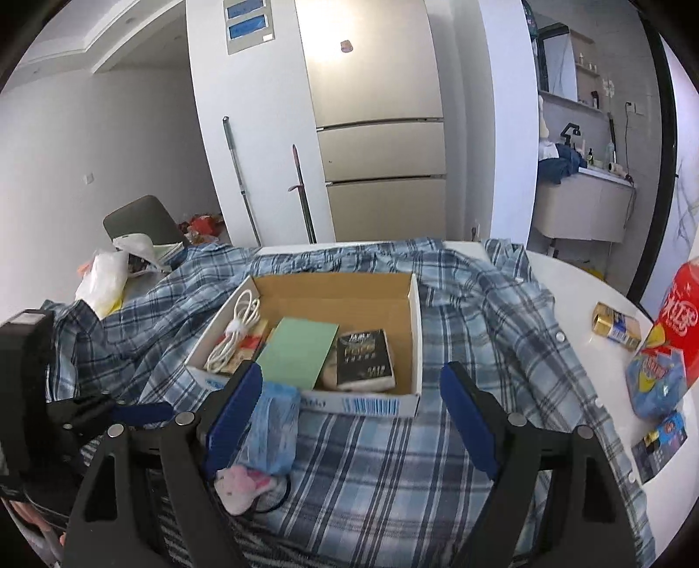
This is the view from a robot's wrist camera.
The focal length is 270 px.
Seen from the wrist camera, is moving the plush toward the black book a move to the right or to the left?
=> Right.
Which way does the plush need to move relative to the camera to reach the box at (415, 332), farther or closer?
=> Farther.
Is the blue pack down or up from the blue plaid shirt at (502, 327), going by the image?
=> Down.
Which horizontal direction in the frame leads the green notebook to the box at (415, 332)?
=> Right.
